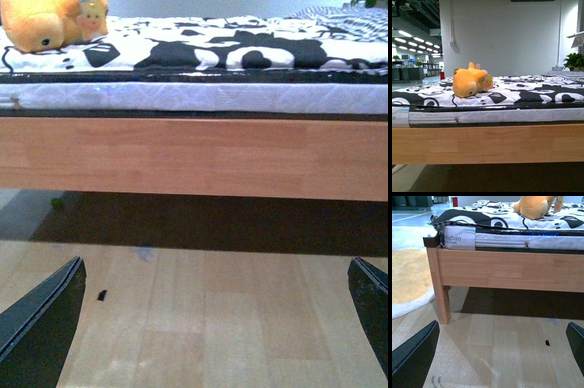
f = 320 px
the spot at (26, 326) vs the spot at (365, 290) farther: spot at (365, 290)
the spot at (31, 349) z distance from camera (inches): 3
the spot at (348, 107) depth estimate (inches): 24
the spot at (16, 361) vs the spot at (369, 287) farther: spot at (369, 287)
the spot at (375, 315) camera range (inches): 3
